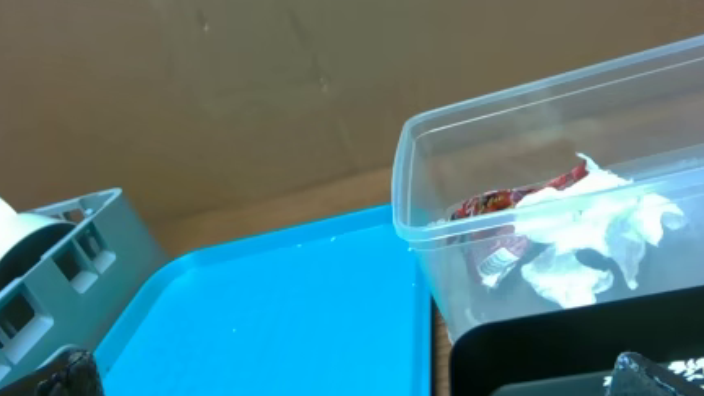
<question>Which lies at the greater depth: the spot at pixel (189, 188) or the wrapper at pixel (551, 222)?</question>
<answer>The spot at pixel (189, 188) is more distant.</answer>
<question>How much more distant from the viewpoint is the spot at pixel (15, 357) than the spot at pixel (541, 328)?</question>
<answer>It's 13.1 centimetres farther away.</answer>
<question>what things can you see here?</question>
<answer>a blue tray, a clear plastic bin with crumpled trash in it, a grey-green basket with something white in it, and a black container.</answer>
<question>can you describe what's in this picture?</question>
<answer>a robot's wrist view of a tabletop with an empty-looking blue tray between a slotted basket and a clear bin holding a red wrapper and some crumpled white material, with a black container in front.</answer>
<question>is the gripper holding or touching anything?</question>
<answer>nothing that i can see</answer>
